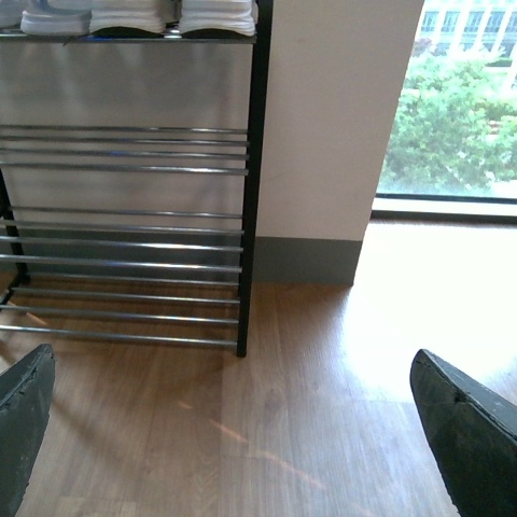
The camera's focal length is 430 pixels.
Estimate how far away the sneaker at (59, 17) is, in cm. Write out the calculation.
Actual size ~ 8.3 cm
Edge pixels: (23, 17), (91, 17)
Apparent size = 91 - 23 = 68 px
Distance from the camera = focal length * actual size / apparent size = 430 * 8.3 / 68 = 52.5 cm
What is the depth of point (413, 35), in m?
0.71
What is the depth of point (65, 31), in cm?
52.2
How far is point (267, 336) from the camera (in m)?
0.86
